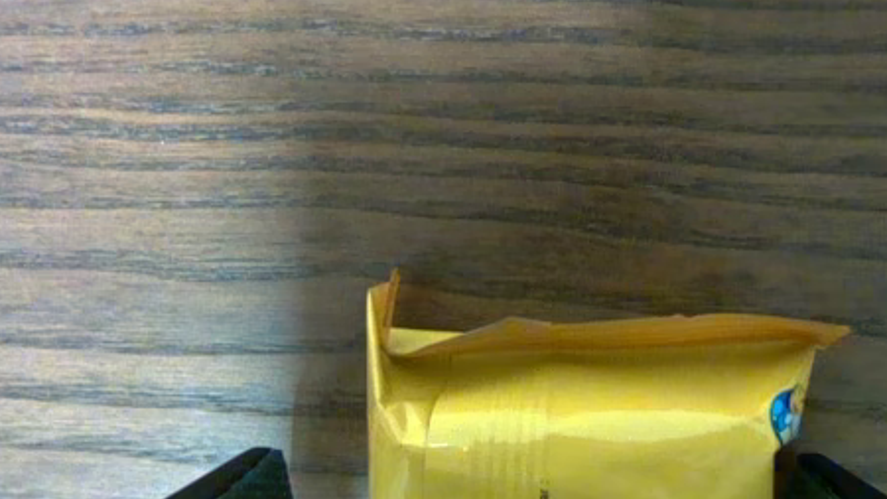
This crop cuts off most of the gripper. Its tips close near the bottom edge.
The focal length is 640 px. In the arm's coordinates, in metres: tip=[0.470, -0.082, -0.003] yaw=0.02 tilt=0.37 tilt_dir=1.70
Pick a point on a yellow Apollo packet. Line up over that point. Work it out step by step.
Yellow Apollo packet: at (576, 442)
Where the gripper would land: (524, 485)
Offset right in the image ≈ 0.007 m
Offset up in the image ≈ 0.014 m
Image right, in the arm's axes = (cos(yaw), sin(yaw)) = (cos(0.02), sin(0.02)) = (1.000, 0.020)
Image up, in the arm's axes = (-sin(yaw), cos(yaw)) = (-0.020, 1.000)
Move = offset right * image right + offset up * image up = 0.007 * (1.000, 0.020) + 0.014 * (-0.020, 1.000) = (0.007, 0.014) m
New position = tip + move = (0.470, -0.082) + (0.007, 0.014) = (0.477, -0.068) m
Distance to move = sqrt(0.007^2 + 0.014^2) = 0.016 m
Lined up before moving (within 0.02 m)? 0.016 < 0.02, so yes
